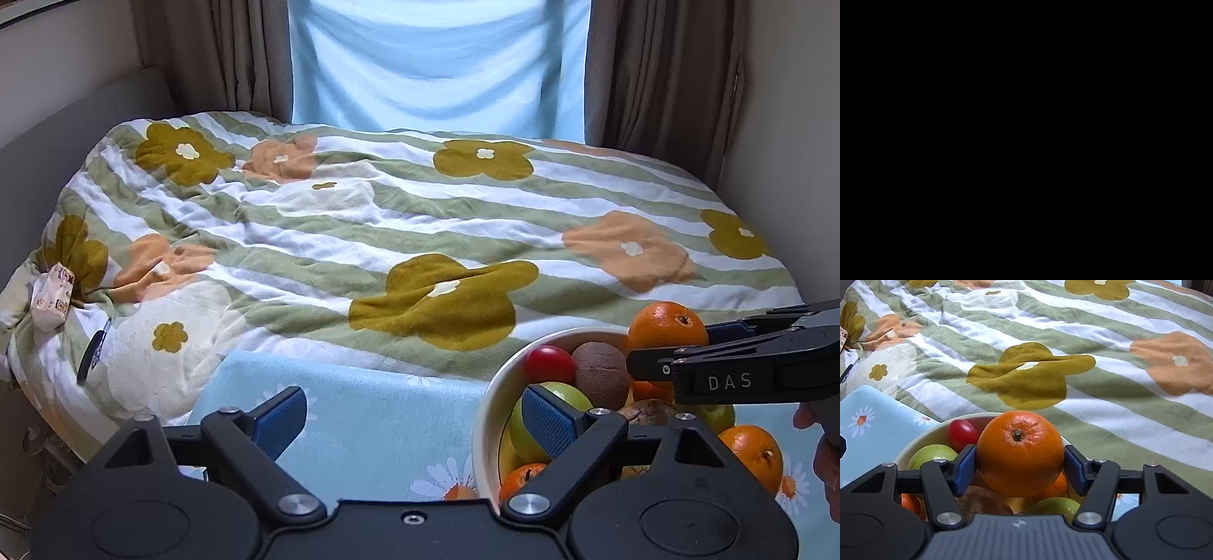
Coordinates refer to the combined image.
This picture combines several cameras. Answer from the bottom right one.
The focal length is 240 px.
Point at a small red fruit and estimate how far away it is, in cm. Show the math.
Pixel: (961, 432)
Edge pixels: (948, 440), (974, 427)
Size in the image = sqrt((974 - 948)^2 + (440 - 427)^2) = 29 px
Physical size: about 2.8 cm
Depth = focal length * physical size / size in the image = 240 * 2.8 / 29 = 23.2 cm
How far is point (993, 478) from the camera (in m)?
0.122
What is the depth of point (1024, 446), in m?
0.119
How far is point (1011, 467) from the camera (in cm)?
11.7
